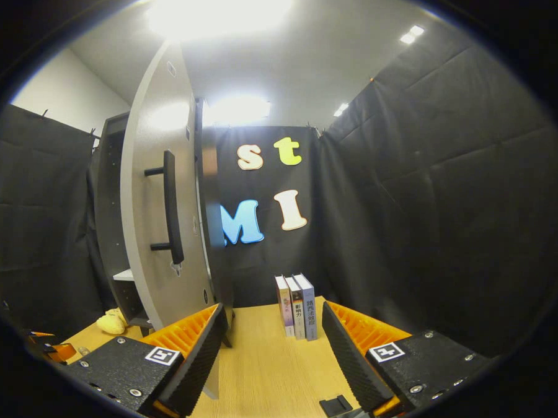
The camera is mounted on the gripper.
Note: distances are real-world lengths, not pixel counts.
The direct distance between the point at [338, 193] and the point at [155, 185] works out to 114cm.
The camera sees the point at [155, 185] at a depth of 21cm.
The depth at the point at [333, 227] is 117cm.
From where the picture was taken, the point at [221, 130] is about 136cm away.
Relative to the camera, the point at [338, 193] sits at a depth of 121cm.
